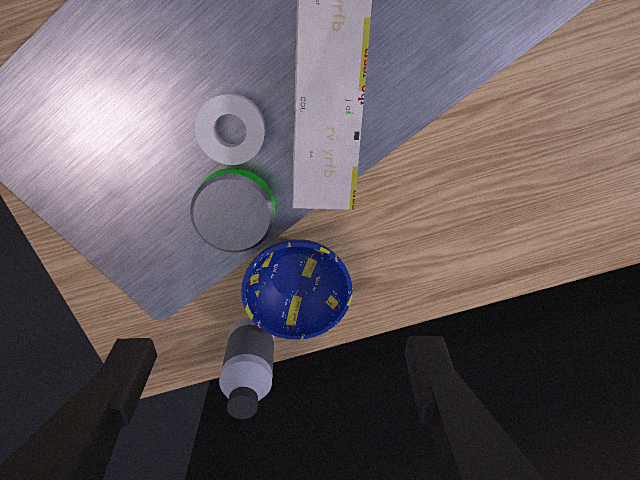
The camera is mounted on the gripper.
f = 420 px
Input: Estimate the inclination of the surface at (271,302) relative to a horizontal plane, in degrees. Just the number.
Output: 44
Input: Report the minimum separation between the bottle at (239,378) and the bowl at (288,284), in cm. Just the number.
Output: 1.6
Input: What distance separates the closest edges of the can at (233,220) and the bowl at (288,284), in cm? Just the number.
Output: 0.7
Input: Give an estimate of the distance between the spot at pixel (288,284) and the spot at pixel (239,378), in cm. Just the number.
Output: 12.0
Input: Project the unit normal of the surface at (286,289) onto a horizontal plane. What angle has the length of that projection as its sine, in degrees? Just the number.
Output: 1
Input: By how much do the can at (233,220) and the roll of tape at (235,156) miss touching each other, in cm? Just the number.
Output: 0.6
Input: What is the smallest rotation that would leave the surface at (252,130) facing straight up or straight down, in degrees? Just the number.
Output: 0
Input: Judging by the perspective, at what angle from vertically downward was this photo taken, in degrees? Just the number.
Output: 23
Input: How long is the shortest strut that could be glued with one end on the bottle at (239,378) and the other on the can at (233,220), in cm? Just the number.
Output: 10.4
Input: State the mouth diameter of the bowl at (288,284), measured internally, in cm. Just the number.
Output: 11.1
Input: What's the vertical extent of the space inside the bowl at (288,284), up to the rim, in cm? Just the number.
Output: 4.0
